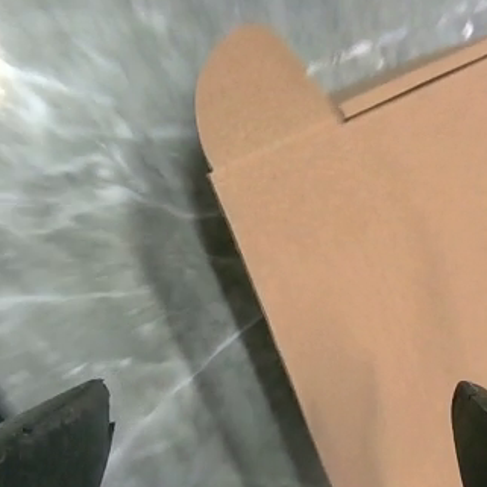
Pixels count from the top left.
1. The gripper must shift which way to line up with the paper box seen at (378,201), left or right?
right
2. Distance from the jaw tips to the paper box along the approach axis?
3.0 inches ahead.
